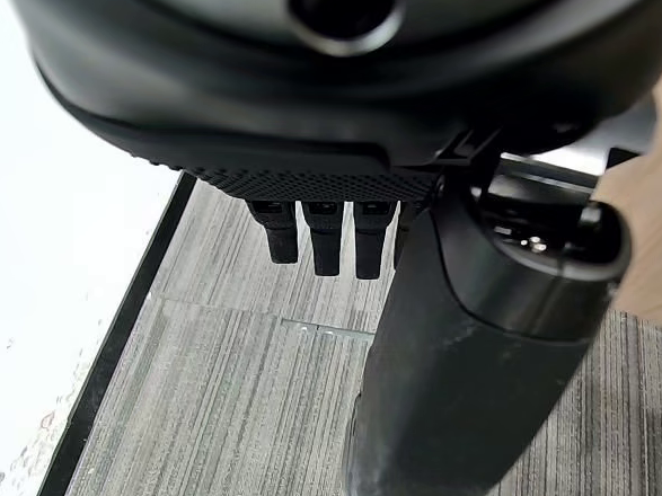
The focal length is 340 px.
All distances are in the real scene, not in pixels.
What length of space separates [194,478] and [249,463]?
9.8cm

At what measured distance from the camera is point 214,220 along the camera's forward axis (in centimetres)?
77.0

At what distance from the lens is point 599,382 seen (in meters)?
0.448

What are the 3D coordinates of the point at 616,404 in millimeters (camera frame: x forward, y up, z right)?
(433, -215, 392)

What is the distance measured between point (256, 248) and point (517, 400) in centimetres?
68.1

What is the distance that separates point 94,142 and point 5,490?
0.582 metres

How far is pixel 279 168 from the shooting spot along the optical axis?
70 millimetres

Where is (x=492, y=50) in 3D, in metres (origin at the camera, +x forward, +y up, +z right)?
(0.042, 0.025, 0.020)

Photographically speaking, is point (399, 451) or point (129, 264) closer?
point (399, 451)

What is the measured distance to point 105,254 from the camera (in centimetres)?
66.8

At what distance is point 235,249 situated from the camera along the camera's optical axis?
0.723 meters

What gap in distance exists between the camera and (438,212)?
0.060m

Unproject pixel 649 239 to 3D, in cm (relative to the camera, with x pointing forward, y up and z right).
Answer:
(31.4, 0.9, 31.3)

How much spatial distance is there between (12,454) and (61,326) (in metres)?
0.206

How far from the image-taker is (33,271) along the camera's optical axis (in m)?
0.568

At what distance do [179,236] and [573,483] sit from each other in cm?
81.3

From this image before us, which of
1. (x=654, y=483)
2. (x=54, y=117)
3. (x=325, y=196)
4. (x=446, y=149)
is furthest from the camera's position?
(x=54, y=117)

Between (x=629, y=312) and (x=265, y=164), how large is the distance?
1.924ft

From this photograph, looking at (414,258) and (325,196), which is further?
(325,196)

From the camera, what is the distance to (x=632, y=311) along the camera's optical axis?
1.447 ft

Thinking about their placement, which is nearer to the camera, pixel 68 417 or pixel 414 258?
pixel 414 258

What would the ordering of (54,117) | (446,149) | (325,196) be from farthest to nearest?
(54,117) > (325,196) > (446,149)

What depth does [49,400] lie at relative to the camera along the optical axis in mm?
600
